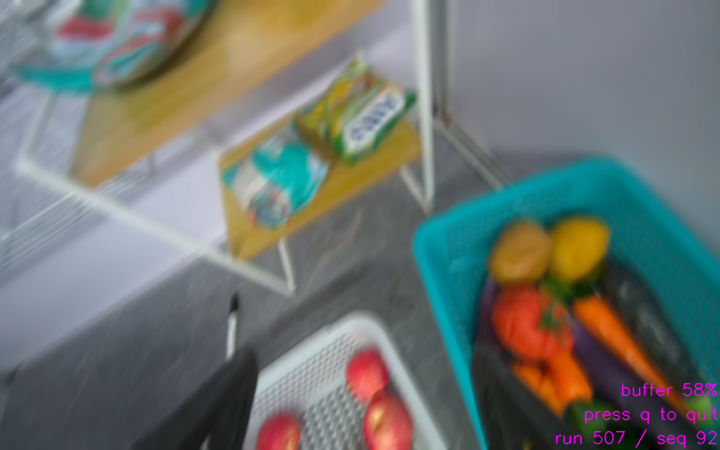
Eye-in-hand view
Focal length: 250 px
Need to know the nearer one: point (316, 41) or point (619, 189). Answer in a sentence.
Of point (316, 41) and point (619, 189), nearest the camera position is point (316, 41).
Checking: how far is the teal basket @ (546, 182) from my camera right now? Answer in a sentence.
In camera coordinates, the teal basket @ (546, 182) has a depth of 31.4 cm.
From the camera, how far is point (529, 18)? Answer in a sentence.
Relative to the camera, point (529, 18) sits at a depth of 31.3 cm.
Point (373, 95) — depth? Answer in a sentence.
In this image, the depth of point (373, 95) is roughly 34.0 cm.
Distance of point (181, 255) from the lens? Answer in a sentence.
Point (181, 255) sits 58.3 cm from the camera.
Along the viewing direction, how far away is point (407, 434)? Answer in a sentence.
The range from the camera to point (407, 434) is 29.0 cm.
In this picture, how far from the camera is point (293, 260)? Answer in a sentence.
Point (293, 260) lies at roughly 49.7 cm from the camera.
